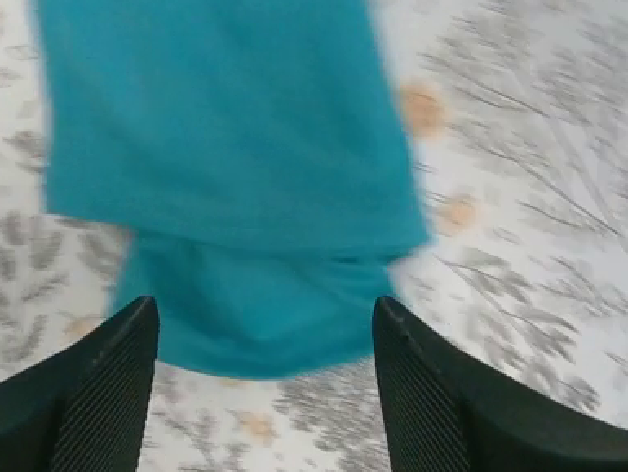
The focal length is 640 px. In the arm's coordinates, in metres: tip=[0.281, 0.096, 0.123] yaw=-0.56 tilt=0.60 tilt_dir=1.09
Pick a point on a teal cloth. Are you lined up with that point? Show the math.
Teal cloth: at (227, 128)
Going straight down, the gripper lands at: (281, 202)
Error right in the image ≈ -0.020 m
Error up in the image ≈ 0.029 m
Image right, in the arm's axes = (cos(yaw), sin(yaw)) = (cos(-0.56), sin(-0.56)) = (0.847, -0.531)
Image up, in the arm's axes = (-sin(yaw), cos(yaw)) = (0.531, 0.847)
Move = error right · image right + error up · image up = -0.020 · (0.847, -0.531) + 0.029 · (0.531, 0.847) = (-0.002, 0.035) m
New position = tip + move = (0.281, 0.096) + (-0.002, 0.035) = (0.279, 0.131) m
Distance to move = √((-0.002)² + 0.035²) = 0.035 m
Lined up (within 0.02 m)? 0.035 ≥ 0.02, so no
